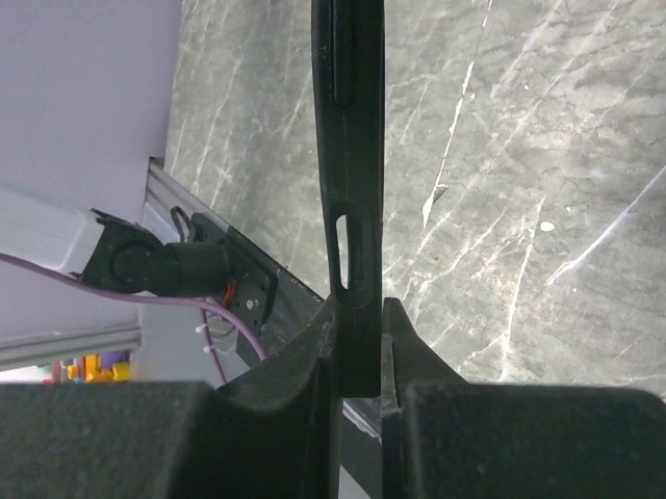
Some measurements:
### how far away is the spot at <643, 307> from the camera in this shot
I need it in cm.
Its depth is about 20.5 cm.

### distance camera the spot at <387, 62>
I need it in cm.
33.5 cm, roughly.

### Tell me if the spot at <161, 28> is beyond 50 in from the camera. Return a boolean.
false

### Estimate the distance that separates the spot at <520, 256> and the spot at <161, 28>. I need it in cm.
They're about 62.5 cm apart.

